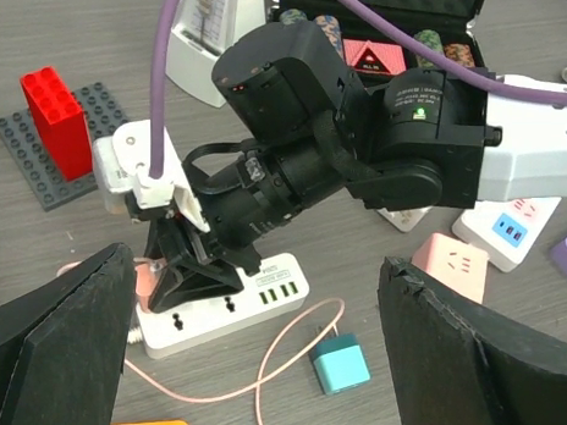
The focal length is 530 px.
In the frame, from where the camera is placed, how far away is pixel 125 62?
0.65m

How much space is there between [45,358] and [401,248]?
529 millimetres

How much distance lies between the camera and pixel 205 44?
598 millimetres

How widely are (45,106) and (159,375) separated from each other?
0.26 m

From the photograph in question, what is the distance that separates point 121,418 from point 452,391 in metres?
0.42

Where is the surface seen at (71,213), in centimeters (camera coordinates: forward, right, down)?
(53.2, -21.7, 0.1)

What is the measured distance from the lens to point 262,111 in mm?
309

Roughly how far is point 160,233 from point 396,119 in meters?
0.17

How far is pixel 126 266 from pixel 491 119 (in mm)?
231

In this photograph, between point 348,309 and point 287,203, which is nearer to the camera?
point 287,203

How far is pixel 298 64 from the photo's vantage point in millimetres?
285

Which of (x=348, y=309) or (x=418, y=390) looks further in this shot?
(x=348, y=309)

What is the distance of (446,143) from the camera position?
0.29m

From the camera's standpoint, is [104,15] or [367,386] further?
[104,15]

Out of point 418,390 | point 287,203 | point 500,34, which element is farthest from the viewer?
point 500,34

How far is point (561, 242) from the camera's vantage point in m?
0.60

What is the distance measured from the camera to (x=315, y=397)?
48.8 centimetres

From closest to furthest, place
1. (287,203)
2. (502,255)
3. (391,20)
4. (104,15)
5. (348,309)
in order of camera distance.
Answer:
(287,203)
(348,309)
(502,255)
(104,15)
(391,20)

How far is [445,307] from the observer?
10.1cm

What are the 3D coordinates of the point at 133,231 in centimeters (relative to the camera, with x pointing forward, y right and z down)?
(53.6, -15.3, 1.9)

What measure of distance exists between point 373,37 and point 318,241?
330mm

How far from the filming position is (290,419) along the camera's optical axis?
474 millimetres

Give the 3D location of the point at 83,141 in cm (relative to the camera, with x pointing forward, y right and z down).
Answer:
(50.3, -19.4, -6.9)
